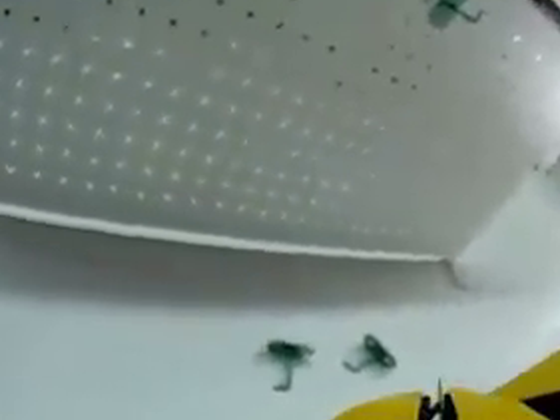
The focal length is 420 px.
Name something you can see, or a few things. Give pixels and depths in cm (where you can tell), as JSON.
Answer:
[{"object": "white table", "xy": [26, 363]}, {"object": "white pegboard panel", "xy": [184, 48], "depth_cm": 29.7}]

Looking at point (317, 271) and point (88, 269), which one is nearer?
point (88, 269)

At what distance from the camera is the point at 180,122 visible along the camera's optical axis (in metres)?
0.34

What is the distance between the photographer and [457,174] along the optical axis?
49.3cm

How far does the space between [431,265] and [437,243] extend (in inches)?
1.59

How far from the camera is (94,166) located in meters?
0.34

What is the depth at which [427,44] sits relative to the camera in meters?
0.35

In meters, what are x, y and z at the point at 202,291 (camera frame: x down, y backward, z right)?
(0.075, -0.392, -0.076)

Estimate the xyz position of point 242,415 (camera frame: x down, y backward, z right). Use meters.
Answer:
(0.158, -0.309, -0.040)

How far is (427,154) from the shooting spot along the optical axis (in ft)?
1.48

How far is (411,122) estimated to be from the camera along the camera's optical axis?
41.0cm

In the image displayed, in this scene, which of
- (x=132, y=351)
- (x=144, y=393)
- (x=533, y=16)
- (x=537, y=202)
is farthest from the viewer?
(x=537, y=202)

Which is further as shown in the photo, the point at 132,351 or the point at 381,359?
the point at 381,359

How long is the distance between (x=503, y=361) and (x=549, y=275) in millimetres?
430

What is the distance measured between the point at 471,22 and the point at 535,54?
11.4 centimetres

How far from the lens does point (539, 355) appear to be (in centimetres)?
53.3

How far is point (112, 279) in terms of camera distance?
0.35 metres

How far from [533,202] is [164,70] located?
51.01 inches
